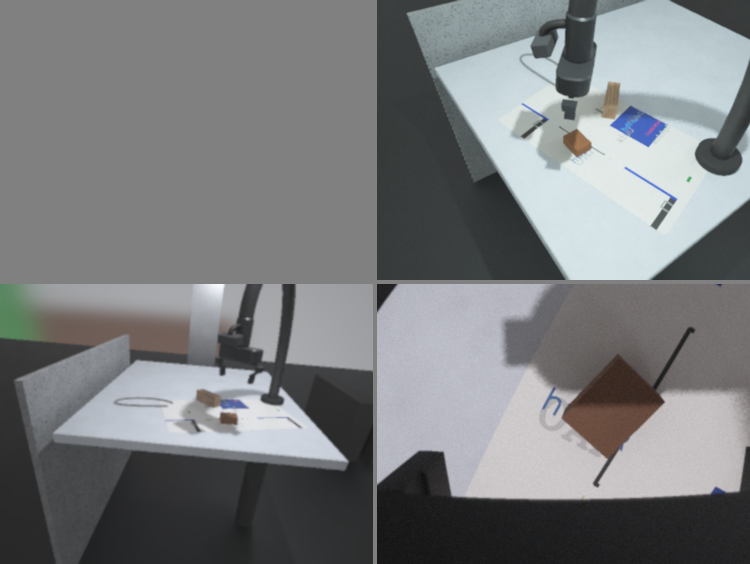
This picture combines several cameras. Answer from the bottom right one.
**Question:** please estimate depth for the point at (677,493)
**Answer:** Roughly 257mm from the viewpoint.

**Question:** please estimate depth for the block at (612,407)
**Answer:** Roughly 218mm from the viewpoint.

**Question:** please estimate depth for the point at (568,465)
**Answer:** Roughly 258mm from the viewpoint.

**Question:** please estimate depth for the point at (638,379)
**Answer:** Roughly 212mm from the viewpoint.

